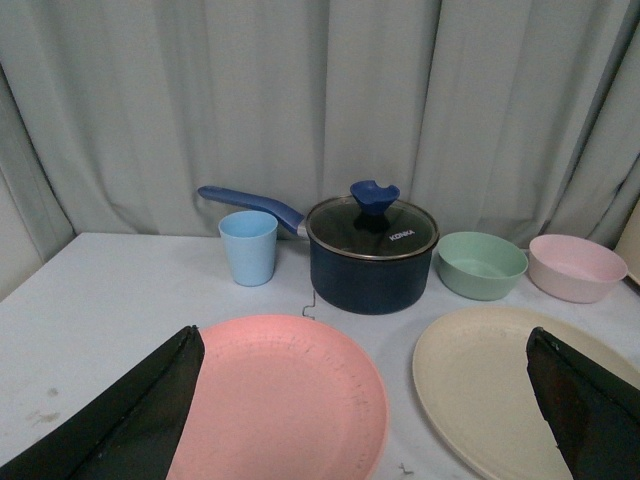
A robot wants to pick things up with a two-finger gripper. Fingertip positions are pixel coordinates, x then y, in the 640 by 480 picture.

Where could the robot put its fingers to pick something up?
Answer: [[504, 273], [532, 279]]

